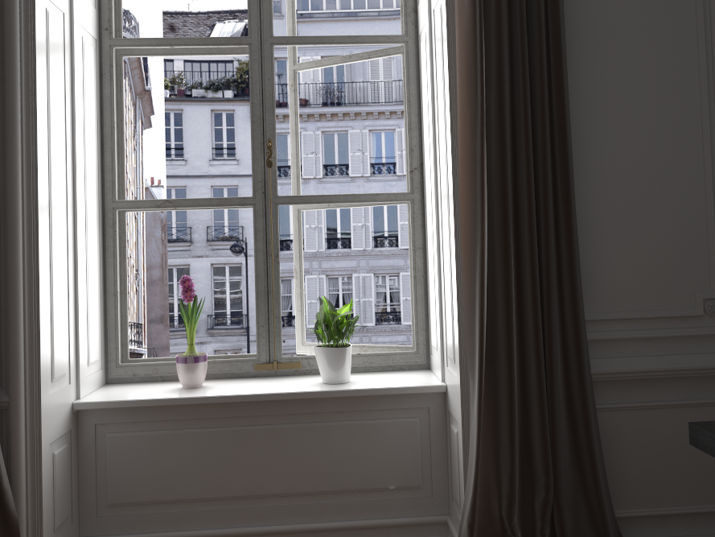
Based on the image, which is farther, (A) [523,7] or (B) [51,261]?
(B) [51,261]

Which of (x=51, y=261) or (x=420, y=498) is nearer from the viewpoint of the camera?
(x=51, y=261)

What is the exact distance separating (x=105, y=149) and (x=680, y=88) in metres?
2.42

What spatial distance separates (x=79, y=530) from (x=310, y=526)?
2.98 ft

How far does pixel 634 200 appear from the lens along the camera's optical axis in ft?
8.61

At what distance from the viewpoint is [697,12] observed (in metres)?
2.61

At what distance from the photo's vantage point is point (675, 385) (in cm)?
265

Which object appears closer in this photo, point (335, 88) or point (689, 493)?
point (689, 493)

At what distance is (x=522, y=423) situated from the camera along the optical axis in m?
2.50

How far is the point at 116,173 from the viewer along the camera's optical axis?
3.20m

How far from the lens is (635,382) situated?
2.64 metres

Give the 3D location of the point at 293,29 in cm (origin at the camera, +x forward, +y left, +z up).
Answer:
(368, 34, 126)

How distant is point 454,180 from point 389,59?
3791 millimetres

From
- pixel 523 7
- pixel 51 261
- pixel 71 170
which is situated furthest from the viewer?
pixel 71 170

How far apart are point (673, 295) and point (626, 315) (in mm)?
201

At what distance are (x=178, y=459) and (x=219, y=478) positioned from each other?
181 millimetres

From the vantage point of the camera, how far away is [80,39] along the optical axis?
2.95 m

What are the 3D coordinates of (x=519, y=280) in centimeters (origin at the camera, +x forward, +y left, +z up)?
(251, -58, -4)

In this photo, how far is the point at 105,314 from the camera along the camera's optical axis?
10.6 feet

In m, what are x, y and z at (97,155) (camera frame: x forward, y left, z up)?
(3.16, 1.15, 0.50)

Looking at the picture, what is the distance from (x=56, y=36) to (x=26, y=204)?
69 cm

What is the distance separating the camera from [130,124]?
588 centimetres

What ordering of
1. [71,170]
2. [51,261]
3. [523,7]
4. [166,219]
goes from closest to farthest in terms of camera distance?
[523,7] → [51,261] → [71,170] → [166,219]
